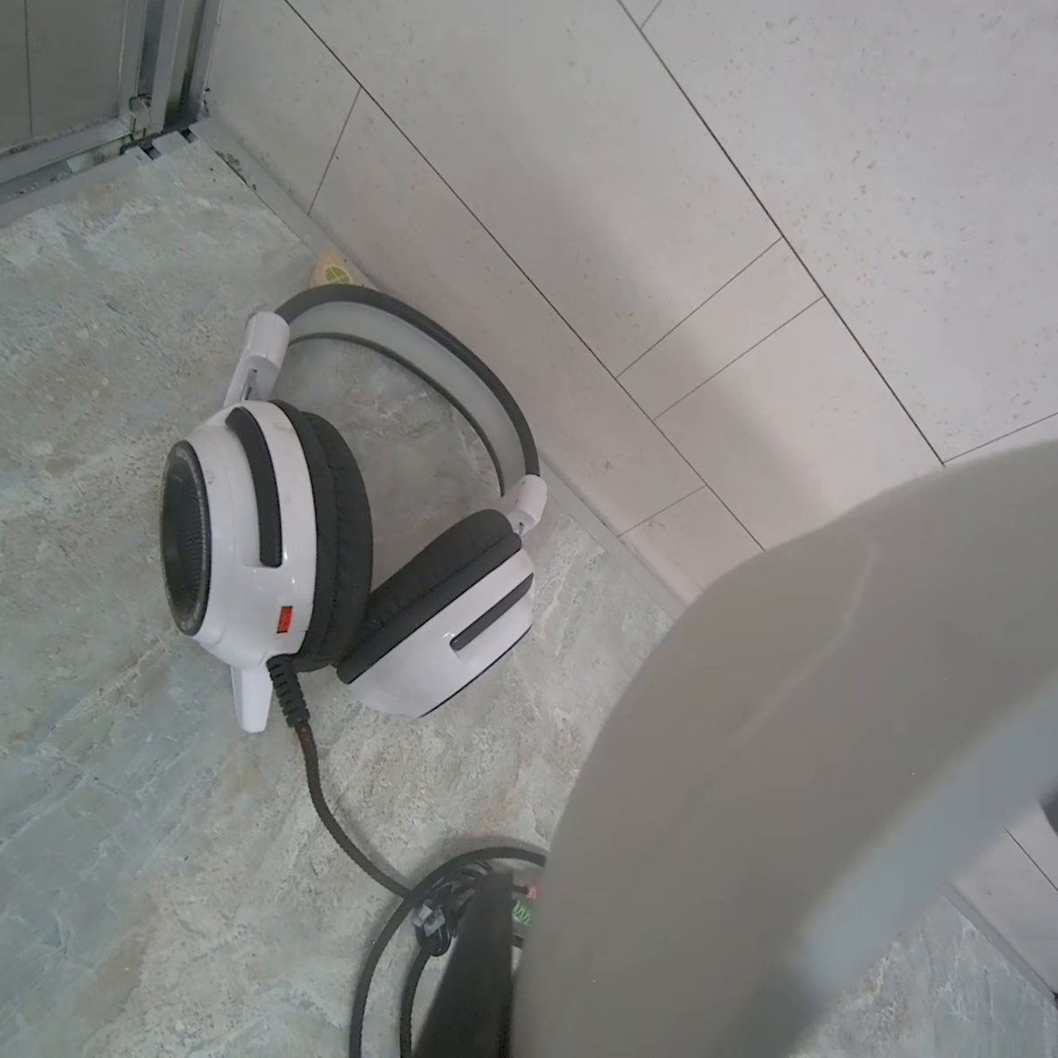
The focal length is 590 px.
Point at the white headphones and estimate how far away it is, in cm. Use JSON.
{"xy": [275, 600], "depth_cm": 20.1}
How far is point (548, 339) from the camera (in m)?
0.394
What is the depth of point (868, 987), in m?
0.465
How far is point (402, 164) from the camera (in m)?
0.353
